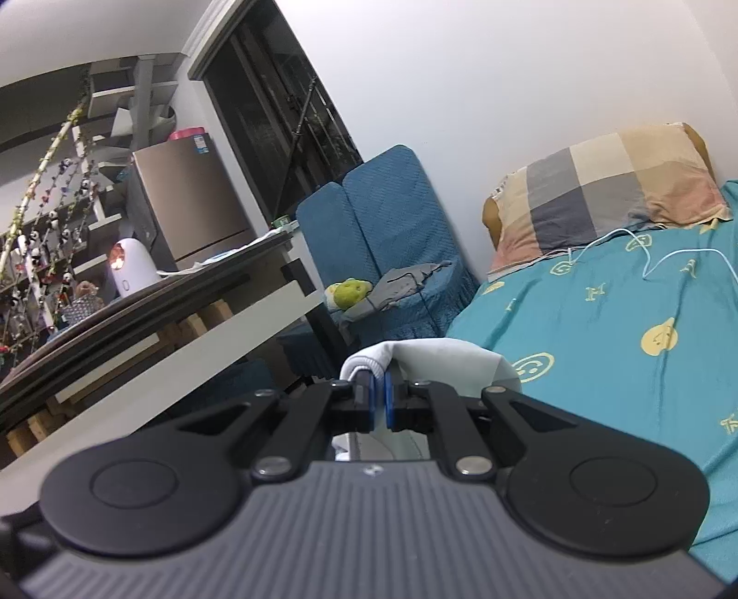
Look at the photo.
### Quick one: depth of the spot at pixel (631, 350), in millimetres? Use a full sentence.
In camera coordinates, the spot at pixel (631, 350) has a depth of 343 mm.

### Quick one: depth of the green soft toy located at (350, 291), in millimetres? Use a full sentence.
In camera coordinates, the green soft toy located at (350, 291) has a depth of 1285 mm.

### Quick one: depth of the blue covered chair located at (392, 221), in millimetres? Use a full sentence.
In camera coordinates, the blue covered chair located at (392, 221) has a depth of 1402 mm.

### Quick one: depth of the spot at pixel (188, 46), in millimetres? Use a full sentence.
In camera coordinates, the spot at pixel (188, 46) has a depth of 1686 mm.

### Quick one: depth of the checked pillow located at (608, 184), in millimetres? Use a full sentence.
In camera coordinates, the checked pillow located at (608, 184) has a depth of 723 mm.

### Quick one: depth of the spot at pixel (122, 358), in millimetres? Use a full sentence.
In camera coordinates, the spot at pixel (122, 358) has a depth of 552 mm.

